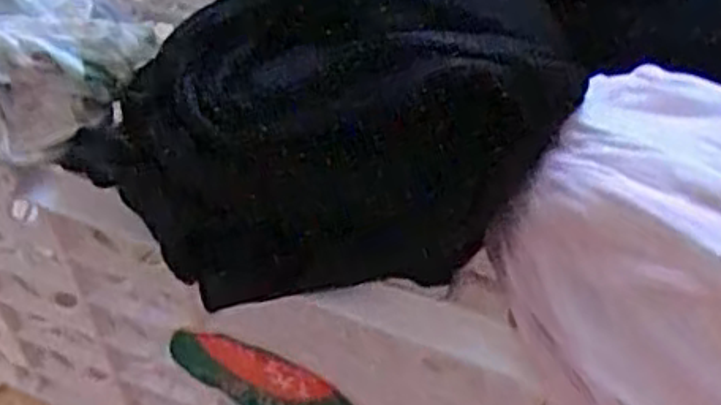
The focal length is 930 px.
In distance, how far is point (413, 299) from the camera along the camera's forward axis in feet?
1.202

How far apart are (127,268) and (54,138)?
0.259 ft

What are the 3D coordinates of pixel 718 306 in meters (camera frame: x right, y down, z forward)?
(0.116, 0.033, 0.307)

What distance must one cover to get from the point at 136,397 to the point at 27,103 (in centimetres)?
26.1

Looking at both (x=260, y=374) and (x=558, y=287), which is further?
(x=260, y=374)

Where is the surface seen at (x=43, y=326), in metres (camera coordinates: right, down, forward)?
(-0.195, 0.076, 0.573)

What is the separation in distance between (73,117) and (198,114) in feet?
0.215

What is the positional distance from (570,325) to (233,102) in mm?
161

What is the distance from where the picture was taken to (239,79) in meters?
0.379

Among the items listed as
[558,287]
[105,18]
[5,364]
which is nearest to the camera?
[558,287]

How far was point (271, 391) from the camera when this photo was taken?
496 millimetres

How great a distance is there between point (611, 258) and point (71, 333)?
0.360 m

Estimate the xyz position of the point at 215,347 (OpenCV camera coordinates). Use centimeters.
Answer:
(-7.6, 7.5, 48.9)

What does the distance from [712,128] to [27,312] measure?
1.349ft

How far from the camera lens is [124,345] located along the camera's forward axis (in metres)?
0.532

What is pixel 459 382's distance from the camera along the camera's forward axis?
38.6 centimetres

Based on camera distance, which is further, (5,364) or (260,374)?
(5,364)

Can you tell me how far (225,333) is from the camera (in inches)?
18.57

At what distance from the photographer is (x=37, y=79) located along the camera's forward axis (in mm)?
402

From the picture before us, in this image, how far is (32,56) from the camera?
0.397 meters

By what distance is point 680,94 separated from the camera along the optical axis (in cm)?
36.4

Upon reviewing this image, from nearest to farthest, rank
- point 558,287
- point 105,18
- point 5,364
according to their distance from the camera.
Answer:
point 558,287, point 105,18, point 5,364
